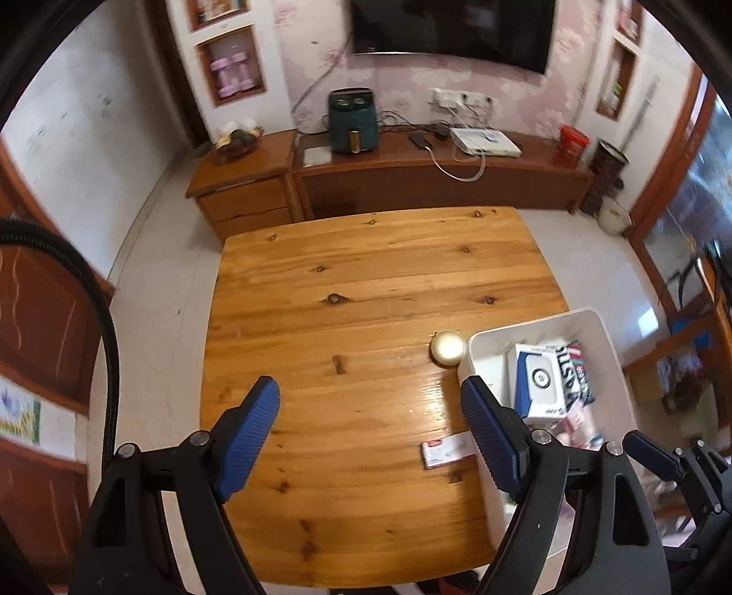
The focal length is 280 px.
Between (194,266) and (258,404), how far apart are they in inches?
61.87

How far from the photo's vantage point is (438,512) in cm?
28.3

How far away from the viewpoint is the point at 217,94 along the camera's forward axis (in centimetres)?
92.9

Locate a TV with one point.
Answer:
(453, 26)

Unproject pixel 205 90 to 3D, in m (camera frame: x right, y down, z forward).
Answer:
(-0.767, -1.009, 0.867)

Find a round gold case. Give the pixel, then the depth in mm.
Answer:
(448,348), 384 mm

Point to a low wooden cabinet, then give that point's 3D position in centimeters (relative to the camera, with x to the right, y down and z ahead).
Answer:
(411,178), at (20.7, -59.8, 123.1)

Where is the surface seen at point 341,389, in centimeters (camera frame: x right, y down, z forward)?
(-3.6, 11.7, 37.8)

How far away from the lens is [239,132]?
38.95 inches

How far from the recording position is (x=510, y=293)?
1.451 feet

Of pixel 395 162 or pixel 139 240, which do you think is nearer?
pixel 395 162

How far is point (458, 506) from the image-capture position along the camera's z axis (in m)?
0.284

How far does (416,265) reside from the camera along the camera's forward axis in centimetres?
48.0

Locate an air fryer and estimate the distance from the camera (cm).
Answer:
[352, 120], 102.1 cm

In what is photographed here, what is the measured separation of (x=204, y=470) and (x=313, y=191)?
1.328 metres

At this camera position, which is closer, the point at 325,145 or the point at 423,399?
the point at 423,399

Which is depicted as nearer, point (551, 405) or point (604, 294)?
point (551, 405)

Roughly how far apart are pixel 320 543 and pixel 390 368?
273 mm

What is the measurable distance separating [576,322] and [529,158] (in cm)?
129.3

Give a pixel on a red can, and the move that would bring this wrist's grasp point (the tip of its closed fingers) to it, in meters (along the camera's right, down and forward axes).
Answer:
(572, 141), offset (1.157, -0.961, 0.941)

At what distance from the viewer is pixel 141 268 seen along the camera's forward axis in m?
1.391

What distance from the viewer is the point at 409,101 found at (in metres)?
1.211
